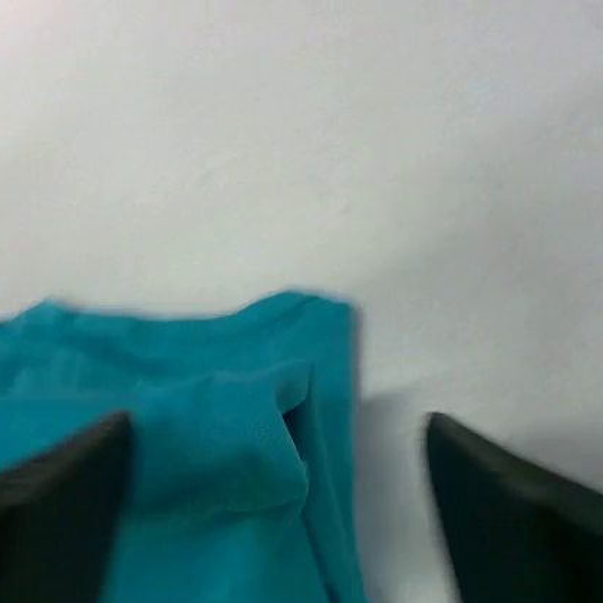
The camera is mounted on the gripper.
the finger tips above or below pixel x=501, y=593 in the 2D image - above
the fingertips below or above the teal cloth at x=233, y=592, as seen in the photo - above
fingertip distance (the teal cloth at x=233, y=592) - 5 inches
